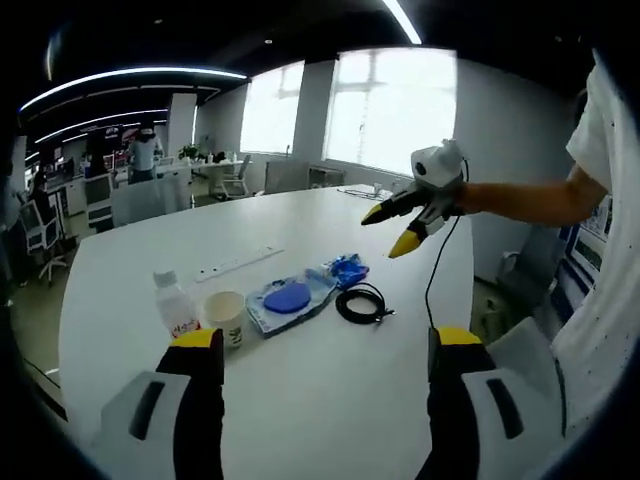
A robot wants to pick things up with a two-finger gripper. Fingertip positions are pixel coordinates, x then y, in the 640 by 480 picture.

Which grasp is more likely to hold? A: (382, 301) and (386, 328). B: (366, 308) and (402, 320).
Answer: B

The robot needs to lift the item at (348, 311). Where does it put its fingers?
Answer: [[368, 305], [390, 324]]

